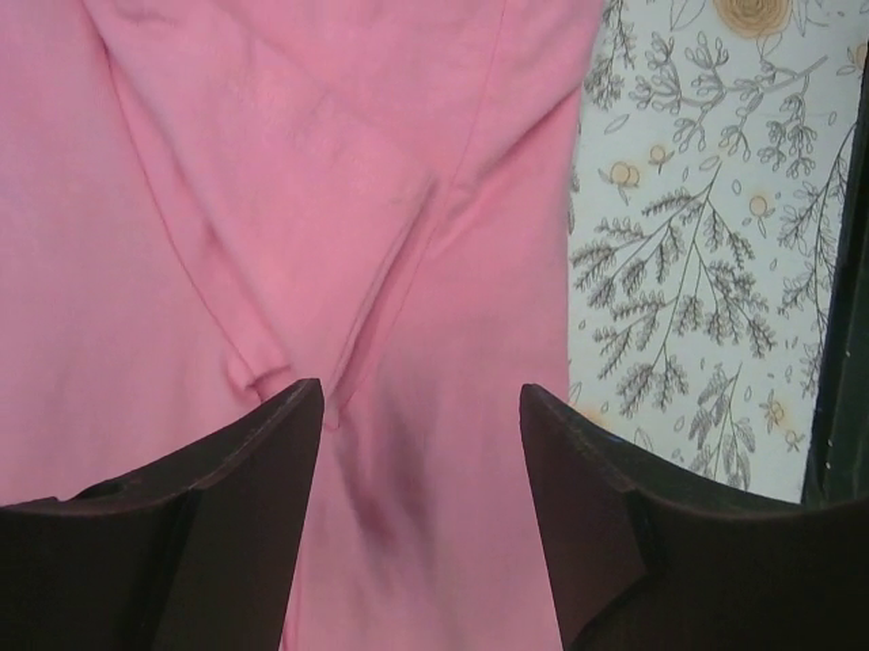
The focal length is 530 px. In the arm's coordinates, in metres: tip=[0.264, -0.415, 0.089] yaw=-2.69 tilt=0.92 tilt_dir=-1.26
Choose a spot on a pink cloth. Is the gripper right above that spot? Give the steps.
Pink cloth: pixel (261, 195)
Going straight down, the gripper lands at: (390, 380)
Gap right in the picture ≈ -0.050 m
Gap up in the picture ≈ 0.067 m
Picture right, in the arm's axes = (cos(yaw), sin(yaw)) = (cos(-2.69), sin(-2.69)) = (-0.900, -0.436)
Picture up, in the arm's axes = (-sin(yaw), cos(yaw)) = (0.436, -0.900)
Move = gap right × picture right + gap up × picture up = -0.050 × (-0.900, -0.436) + 0.067 × (0.436, -0.900) = (0.074, -0.039) m
New position = tip + move = (0.264, -0.415) + (0.074, -0.039) = (0.338, -0.454) m
Distance to move = √(0.074² + (-0.039)²) = 0.084 m
Lined up (within 0.02 m)? 0.084 ≥ 0.02, so no
